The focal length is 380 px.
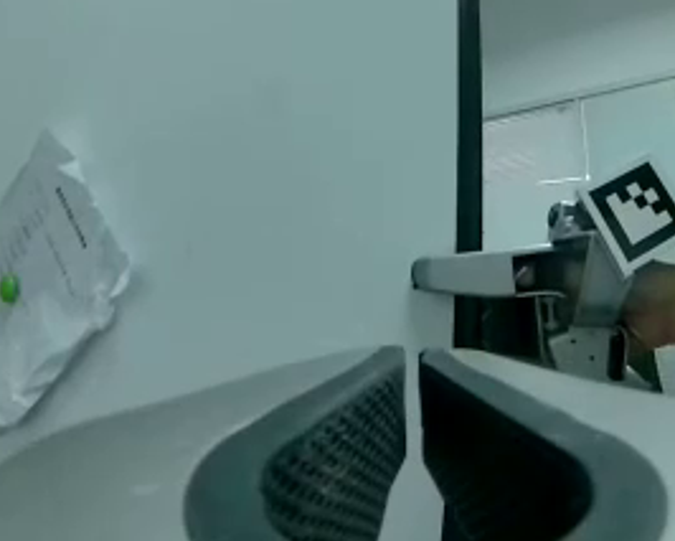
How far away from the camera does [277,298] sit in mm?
269

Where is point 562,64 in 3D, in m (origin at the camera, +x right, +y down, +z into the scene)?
(1.375, -1.221, 1.848)

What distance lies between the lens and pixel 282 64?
10.74 inches

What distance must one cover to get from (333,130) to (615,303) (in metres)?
0.230

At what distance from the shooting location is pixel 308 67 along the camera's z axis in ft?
0.887

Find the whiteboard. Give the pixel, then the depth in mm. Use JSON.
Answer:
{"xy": [214, 123], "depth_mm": 279}

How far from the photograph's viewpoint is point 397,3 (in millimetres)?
259

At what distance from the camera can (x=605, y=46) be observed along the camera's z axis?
1628 millimetres

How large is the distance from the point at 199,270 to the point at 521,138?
238.5 centimetres

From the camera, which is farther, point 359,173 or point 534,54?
point 534,54

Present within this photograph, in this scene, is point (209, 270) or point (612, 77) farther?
point (612, 77)

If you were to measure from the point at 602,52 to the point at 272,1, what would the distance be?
7.696 ft

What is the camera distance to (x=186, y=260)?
0.905 feet

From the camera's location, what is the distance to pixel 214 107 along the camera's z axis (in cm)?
27.9

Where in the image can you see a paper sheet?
[36, 275]

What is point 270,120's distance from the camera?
0.273 meters

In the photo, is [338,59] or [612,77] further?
[612,77]

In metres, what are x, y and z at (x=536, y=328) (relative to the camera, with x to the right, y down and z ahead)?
(0.134, 0.046, 0.248)

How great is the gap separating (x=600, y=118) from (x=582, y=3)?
793 millimetres
